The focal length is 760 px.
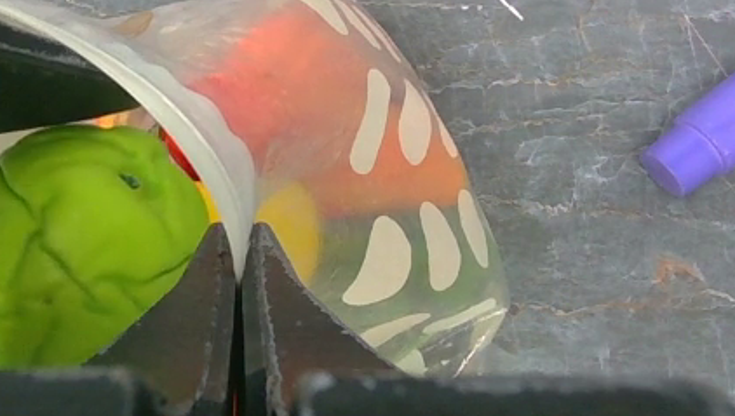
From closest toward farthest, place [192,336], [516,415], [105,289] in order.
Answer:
[516,415] < [192,336] < [105,289]

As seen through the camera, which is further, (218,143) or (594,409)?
(218,143)

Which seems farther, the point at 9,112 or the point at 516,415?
the point at 9,112

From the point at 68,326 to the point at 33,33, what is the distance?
0.06 meters

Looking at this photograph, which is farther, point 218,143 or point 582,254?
point 582,254

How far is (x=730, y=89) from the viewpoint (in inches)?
13.55

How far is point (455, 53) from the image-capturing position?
376 mm

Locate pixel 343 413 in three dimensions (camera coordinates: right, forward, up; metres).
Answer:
(-0.001, 0.035, -0.009)

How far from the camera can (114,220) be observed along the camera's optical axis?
159 millimetres

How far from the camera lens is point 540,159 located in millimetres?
366

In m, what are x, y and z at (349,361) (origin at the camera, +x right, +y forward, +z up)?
(-0.002, 0.083, -0.016)

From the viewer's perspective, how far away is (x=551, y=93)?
37.1cm

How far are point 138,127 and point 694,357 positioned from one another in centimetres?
27.1

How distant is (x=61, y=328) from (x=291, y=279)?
0.234ft

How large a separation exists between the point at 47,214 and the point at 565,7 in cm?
29.3

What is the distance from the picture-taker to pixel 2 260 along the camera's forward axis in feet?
0.51

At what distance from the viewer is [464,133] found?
0.37 m

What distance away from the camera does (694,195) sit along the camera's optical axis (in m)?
0.36

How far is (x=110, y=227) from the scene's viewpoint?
6.25 inches

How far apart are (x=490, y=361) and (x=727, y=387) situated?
3.77 inches

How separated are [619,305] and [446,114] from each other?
11.4 centimetres

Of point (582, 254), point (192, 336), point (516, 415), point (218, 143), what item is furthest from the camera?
point (582, 254)

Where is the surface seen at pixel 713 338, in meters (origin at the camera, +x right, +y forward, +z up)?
(0.144, 0.351, -0.054)
